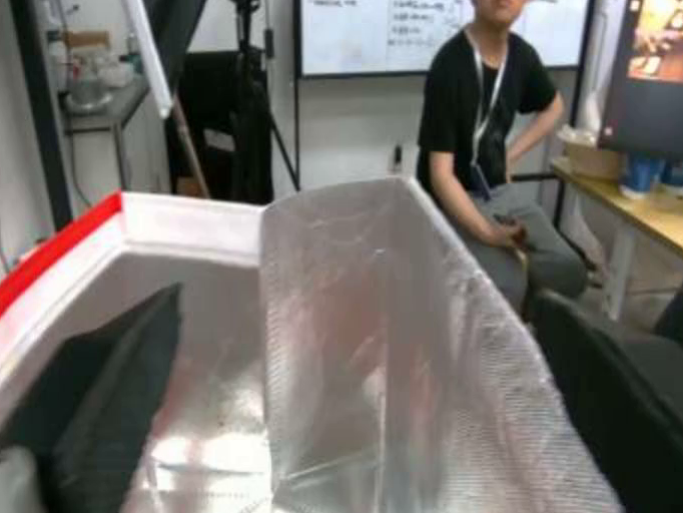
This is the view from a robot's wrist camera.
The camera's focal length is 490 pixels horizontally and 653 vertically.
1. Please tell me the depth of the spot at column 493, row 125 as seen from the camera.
about 74 inches
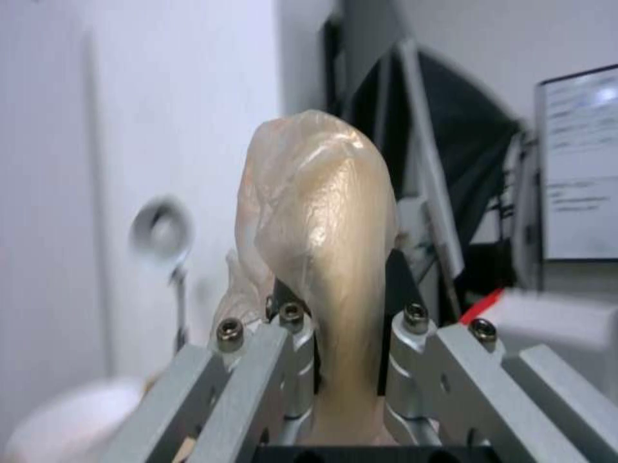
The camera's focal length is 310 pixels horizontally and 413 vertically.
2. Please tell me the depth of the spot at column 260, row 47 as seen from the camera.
about 34 inches
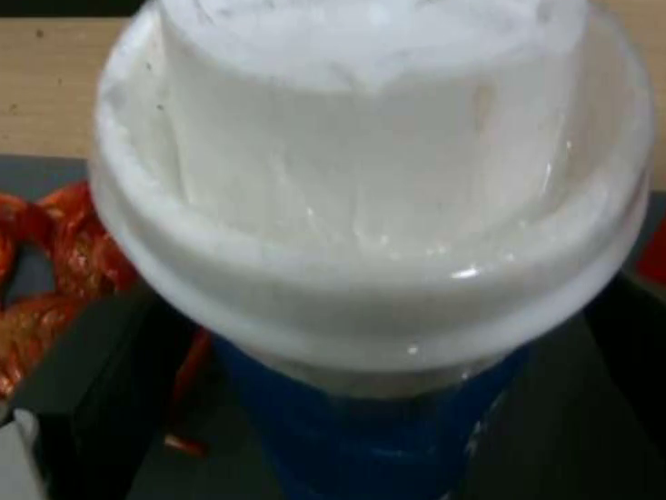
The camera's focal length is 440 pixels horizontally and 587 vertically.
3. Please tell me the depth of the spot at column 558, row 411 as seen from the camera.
about 7 inches
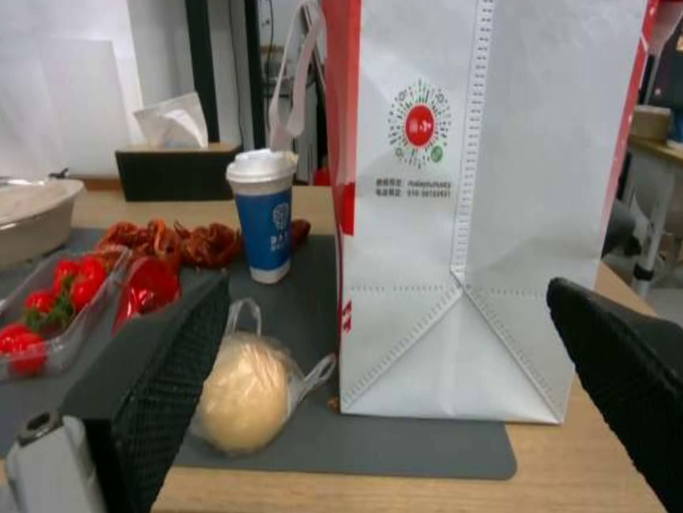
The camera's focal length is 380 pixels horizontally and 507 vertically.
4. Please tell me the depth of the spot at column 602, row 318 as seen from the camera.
about 4 inches
